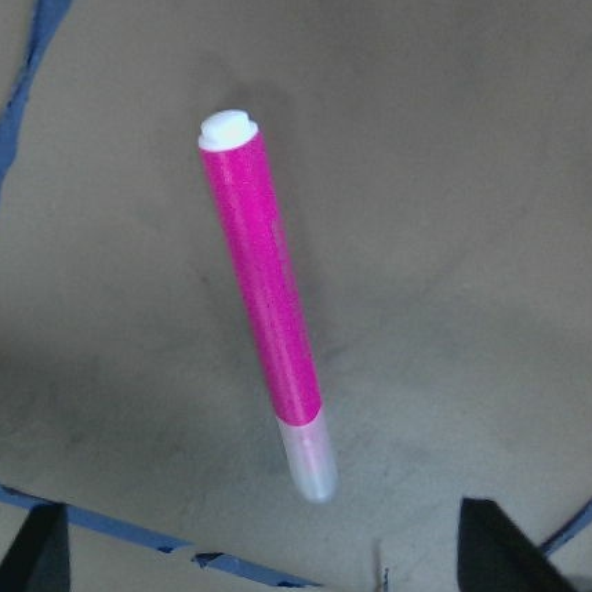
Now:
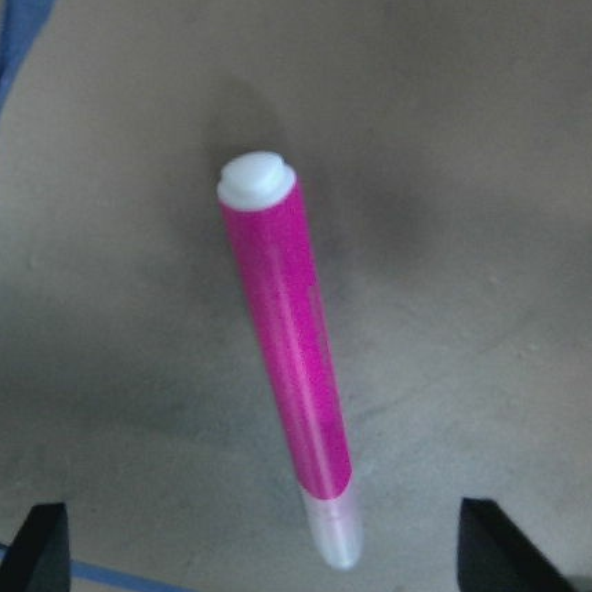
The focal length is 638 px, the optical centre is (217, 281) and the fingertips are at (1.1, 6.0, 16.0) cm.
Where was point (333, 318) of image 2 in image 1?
[298, 259]
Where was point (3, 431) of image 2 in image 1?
[22, 370]
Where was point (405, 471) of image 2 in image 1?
[368, 408]
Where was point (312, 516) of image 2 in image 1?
[289, 449]
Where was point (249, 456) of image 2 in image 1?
[233, 396]
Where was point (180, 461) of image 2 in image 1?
[173, 402]
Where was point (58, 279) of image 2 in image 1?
[72, 223]
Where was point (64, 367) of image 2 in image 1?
[75, 308]
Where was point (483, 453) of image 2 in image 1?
[436, 391]
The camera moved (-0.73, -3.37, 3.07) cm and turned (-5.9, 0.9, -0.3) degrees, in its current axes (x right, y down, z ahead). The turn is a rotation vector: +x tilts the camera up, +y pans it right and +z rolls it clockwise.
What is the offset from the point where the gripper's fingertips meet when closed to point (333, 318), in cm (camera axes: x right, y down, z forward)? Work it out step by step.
In image 1: (298, 259)
Lens distortion: small
Corrected for the turn = (298, 259) rotated by (5.9, -0.9, 0.3) degrees = (289, 193)
Disparity in y = 193 − 318 = -125 px
Pixels from centre = 193 − 281 = -88 px
Depth = (focal length × move down − pixels from centre × move ahead) ÷ disparity = (638 × (-3.37) − (-88) × 3.07) ÷ (-125) = (-2150.06 − (-270.16)) ÷ (-125) = -1879.9 ÷ (-125) = 15.0 cm
Right of the camera = (x − centre x) × depth ÷ focal length = (333 − 217) × 15.0 ÷ 638 = 2.7 cm
Down from the camera = (y − centre y) × depth ÷ focal length = (318 − 281) × 15.0 ÷ 638 = 0.9 cm
From the fingertips = (right, down, depth) − fingertips = (2.7, 0.9, 15.0) − (1.1, 6.0, 16.0) = (1.6, -5.1, -1.0) cm
Between the fingers? no
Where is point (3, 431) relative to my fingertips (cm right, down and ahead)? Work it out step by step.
In image 1: (22, 370)
Lens distortion: small
Corrected for the turn = (22, 370) rotated by (5.9, -0.9, 0.3) degrees = (12, 303)
Disparity in y = 303 − 431 = -128 px
Pixels from centre = 303 − 281 = 22 px
Depth = (focal length × move down − pixels from centre × move ahead) ÷ disparity = (638 × (-3.37) − 22 × 3.07) ÷ (-128) = (-2150.06 − 67.54) ÷ (-128) = -2217.6 ÷ (-128) = 17.3 cm
Right of the camera = (x − centre x) × depth ÷ focal length = (3 − 217) × 17.3 ÷ 638 = -5.8 cm
Down from the camera = (y − centre y) × depth ÷ focal length = (431 − 281) × 17.3 ÷ 638 = 4.1 cm
From the fingertips = (right, down, depth) − fingertips = (-5.8, 4.1, 17.3) − (1.1, 6.0, 16.0) = (-6.9, -1.9, 1.3) cm
Between the fingers? no
